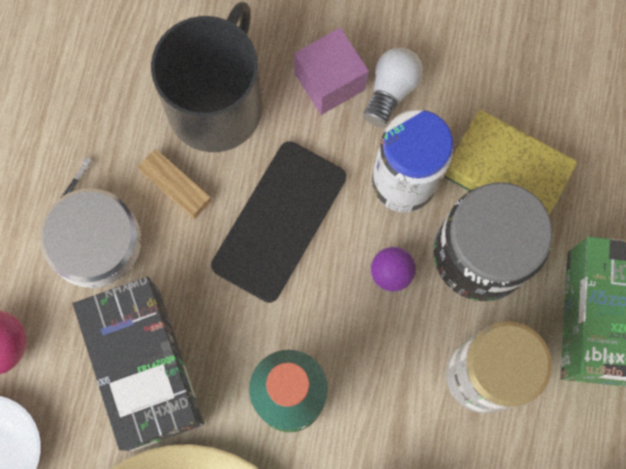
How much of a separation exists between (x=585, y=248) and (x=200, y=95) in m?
0.376

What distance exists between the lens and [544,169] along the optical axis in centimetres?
90.8

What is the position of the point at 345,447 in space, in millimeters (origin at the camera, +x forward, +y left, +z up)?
(881, -29, -186)

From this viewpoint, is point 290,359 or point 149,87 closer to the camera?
point 290,359

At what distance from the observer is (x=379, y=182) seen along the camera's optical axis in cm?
88.1

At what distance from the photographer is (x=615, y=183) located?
3.069 ft

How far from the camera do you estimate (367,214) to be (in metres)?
0.926

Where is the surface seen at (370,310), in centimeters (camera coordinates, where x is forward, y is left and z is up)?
(90.7, -5.1, -6.8)

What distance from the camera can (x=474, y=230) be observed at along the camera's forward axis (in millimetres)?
821

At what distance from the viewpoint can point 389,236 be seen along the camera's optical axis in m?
0.922

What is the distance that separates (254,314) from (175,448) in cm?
13.7

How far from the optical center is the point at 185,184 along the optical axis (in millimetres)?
913

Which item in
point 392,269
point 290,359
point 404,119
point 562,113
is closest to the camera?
point 290,359

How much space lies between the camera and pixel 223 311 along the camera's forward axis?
35.64 inches

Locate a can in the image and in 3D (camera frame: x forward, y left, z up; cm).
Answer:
[499,368], at (77.6, -14.3, -10.3)

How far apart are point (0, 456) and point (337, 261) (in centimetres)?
34.0

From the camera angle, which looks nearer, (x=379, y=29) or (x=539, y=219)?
(x=539, y=219)

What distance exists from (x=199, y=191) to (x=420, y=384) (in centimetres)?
26.3

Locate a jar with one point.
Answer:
(412,160)
